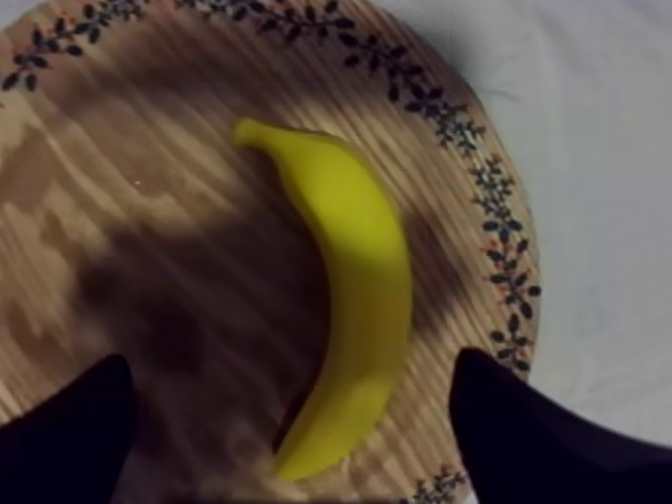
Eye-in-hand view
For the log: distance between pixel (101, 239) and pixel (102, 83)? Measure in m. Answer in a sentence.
I'd say 0.064 metres.
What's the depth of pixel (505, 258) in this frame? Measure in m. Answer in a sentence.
Pixel (505, 258) sits about 0.224 metres away.
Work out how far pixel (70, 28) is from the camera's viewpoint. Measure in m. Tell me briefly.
Roughly 0.180 metres from the viewpoint.
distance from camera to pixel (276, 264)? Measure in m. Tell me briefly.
Estimated at 0.211 metres.
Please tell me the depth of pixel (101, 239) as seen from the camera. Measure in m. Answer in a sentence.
Pixel (101, 239) sits about 0.196 metres away.
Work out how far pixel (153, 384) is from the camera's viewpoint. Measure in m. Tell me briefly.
Roughly 0.204 metres from the viewpoint.
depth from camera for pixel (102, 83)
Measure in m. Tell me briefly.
About 0.188 metres.
